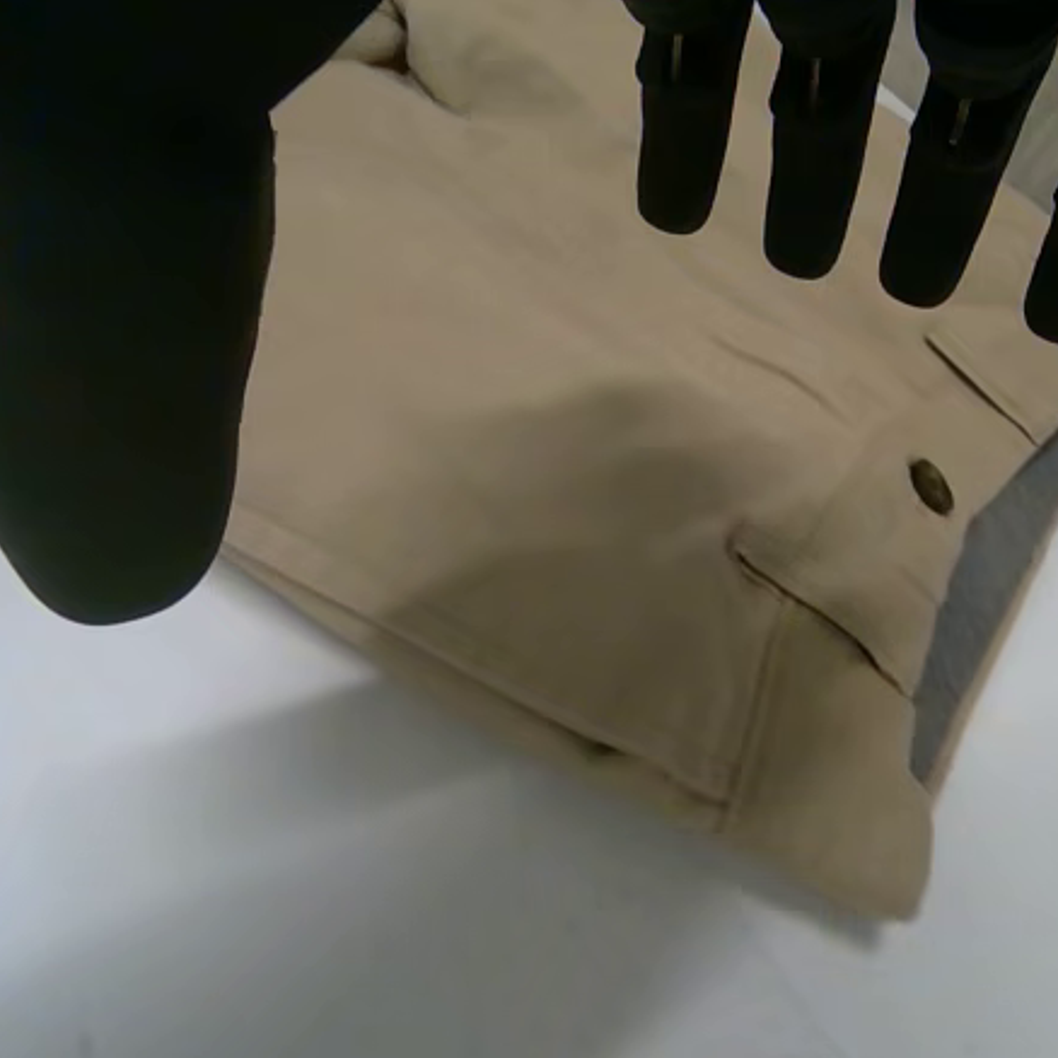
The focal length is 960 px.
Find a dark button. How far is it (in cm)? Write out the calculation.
Position in the image: (931, 489)
Edge pixels: (917, 459), (945, 515)
Span in pixels = √((945 − 917)² + (515 − 459)²) = 63 px
Actual span ≈ 1.9 cm
Depth = focal length × actual span ÷ span in pixels = 960 × 1.9 ÷ 63 = 29.0 cm
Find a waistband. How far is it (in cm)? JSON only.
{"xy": [571, 467], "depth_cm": 21.3}
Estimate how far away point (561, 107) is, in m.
0.321
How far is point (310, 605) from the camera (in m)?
0.165
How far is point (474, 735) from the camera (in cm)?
17.1
